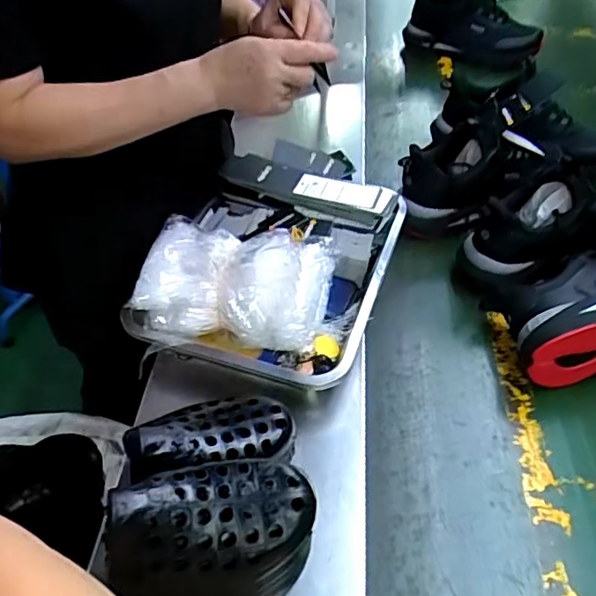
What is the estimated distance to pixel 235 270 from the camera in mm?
612

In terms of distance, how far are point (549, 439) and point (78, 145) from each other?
1.864 ft

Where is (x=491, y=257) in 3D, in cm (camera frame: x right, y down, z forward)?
(24.2, -5.1, 72.8)

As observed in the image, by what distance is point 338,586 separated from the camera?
49.9 centimetres

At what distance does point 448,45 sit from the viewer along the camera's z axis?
1.203 m

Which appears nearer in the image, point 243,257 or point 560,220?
point 243,257

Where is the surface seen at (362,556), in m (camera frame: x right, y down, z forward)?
(0.058, 0.232, 0.522)

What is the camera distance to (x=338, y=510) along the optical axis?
0.542 meters

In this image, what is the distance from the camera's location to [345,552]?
1.708 feet

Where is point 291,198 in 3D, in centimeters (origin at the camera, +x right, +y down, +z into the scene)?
(-0.9, -12.8, 75.5)

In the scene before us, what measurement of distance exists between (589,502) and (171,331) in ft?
1.488

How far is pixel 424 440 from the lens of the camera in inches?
24.30

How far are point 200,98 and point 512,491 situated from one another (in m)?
0.491

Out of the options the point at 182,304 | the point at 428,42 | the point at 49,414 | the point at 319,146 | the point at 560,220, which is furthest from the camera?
the point at 428,42

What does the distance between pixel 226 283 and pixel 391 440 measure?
23.9cm

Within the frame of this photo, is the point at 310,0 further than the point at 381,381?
No

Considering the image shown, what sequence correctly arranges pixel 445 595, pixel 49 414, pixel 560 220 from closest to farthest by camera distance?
pixel 445 595 < pixel 560 220 < pixel 49 414

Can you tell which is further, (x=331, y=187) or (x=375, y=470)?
(x=331, y=187)

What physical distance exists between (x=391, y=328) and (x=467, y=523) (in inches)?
10.12

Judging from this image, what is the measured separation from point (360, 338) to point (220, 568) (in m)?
0.283

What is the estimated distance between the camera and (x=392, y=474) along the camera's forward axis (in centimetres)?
58.2

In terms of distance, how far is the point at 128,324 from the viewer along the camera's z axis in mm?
625

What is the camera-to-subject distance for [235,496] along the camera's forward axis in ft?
1.351
